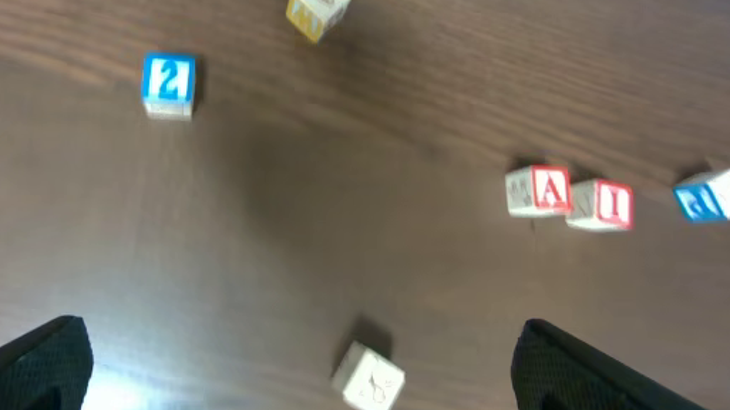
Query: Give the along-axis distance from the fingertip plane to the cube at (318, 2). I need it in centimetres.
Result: Roughly 26.1 centimetres
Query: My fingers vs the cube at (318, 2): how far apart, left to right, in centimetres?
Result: Right: 1.3 centimetres
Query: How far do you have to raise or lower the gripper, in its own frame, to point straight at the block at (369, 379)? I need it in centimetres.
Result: Down: 15.5 centimetres
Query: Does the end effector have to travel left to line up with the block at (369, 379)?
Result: No
